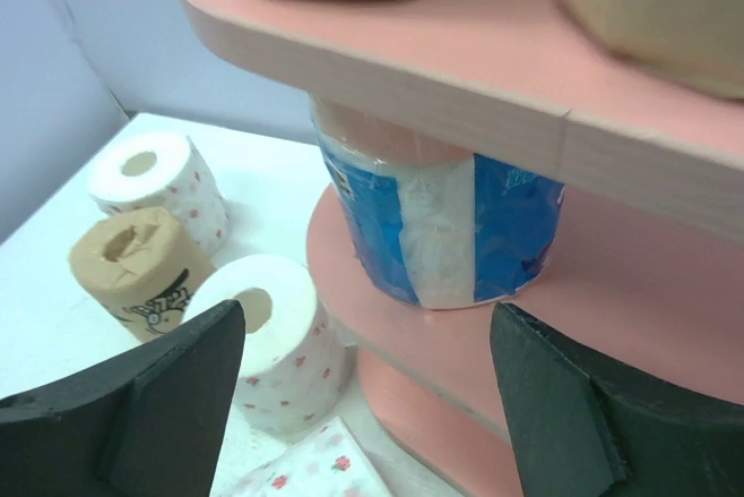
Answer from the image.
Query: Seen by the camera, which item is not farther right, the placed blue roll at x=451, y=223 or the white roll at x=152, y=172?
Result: The white roll
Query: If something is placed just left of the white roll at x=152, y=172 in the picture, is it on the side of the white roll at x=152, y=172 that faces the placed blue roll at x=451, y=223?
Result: No
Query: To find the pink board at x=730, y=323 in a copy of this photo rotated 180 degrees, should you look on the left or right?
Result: Left
